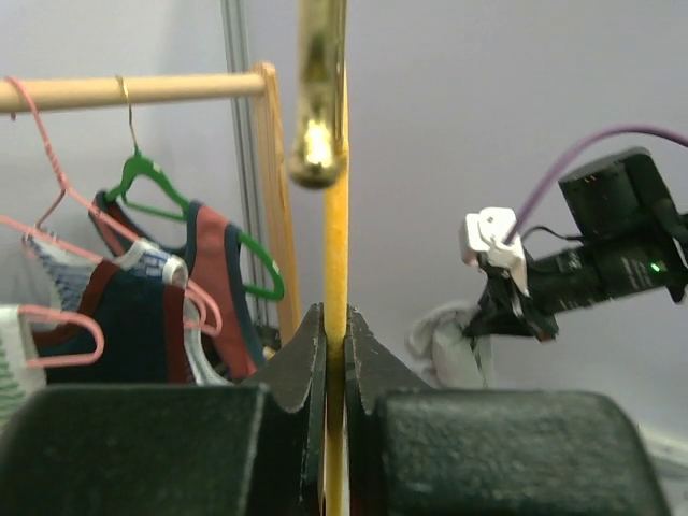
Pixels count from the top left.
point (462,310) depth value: 18.2 inches
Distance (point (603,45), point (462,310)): 16.7 inches
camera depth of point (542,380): 31.0 inches
